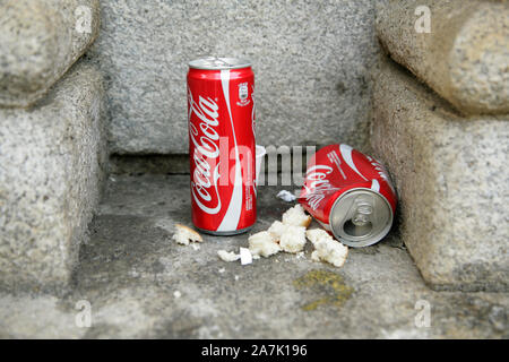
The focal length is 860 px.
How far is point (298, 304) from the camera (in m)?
0.652
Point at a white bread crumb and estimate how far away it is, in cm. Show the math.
Position in the image: (327, 248)
Edge pixels: (308, 231), (344, 263)
Apparent size = √((344 - 308)² + (263 - 231)²) = 48 px
Actual size ≈ 4.0 cm
Distance from the camera = focal length · actual size / apparent size = 860 · 4.0 / 48 = 71.7 cm
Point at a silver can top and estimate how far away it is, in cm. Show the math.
Position in the image: (220, 63)
Edge pixels: (189, 63), (250, 62)
Apparent size = √((250 - 189)² + (63 - 62)²) = 61 px
Actual size ≈ 5.1 cm
Distance from the camera = focal length · actual size / apparent size = 860 · 5.1 / 61 = 71.9 cm
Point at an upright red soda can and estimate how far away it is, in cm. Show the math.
Position in the image: (222, 145)
Edge pixels: (220, 59), (224, 233)
Apparent size = √((224 - 220)² + (233 - 59)²) = 174 px
Actual size ≈ 14.7 cm
Distance from the camera = focal length · actual size / apparent size = 860 · 14.7 / 174 = 72.7 cm
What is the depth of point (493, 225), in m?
0.657
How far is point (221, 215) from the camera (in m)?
0.744
